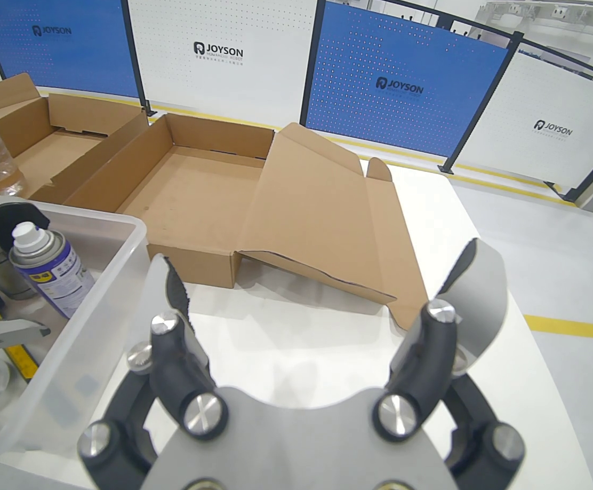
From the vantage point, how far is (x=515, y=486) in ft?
0.705

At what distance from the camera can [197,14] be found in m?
1.830

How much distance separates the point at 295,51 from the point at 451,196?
2.025 meters

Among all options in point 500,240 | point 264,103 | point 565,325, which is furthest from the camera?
point 264,103

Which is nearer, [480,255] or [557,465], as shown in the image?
[480,255]

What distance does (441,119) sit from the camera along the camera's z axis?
2.160 meters

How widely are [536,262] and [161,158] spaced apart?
2.278m

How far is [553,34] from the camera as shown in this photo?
2.215 m

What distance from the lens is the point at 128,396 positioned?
0.245 ft

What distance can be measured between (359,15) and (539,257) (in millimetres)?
2172

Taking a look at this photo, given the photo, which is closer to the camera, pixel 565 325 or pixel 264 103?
pixel 565 325

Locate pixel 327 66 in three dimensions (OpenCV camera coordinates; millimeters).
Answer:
(248, -1432, 1992)

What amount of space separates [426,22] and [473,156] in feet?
4.076

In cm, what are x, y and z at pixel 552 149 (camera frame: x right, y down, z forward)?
(238.3, -89.1, 213.8)

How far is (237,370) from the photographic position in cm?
26.0

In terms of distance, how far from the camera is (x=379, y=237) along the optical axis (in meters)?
0.413

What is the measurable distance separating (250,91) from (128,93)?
1166 mm

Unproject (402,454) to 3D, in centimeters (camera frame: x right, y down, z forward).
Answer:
(2.3, 4.5, 5.2)

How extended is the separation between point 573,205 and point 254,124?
129.84 inches

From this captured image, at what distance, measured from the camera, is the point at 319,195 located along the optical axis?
0.408 metres

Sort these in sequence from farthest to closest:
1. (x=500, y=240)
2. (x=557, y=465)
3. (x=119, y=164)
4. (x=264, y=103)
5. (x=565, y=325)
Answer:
(x=264, y=103)
(x=500, y=240)
(x=565, y=325)
(x=119, y=164)
(x=557, y=465)

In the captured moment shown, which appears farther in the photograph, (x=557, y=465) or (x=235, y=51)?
(x=235, y=51)

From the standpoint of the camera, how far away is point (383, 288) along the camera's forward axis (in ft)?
1.130
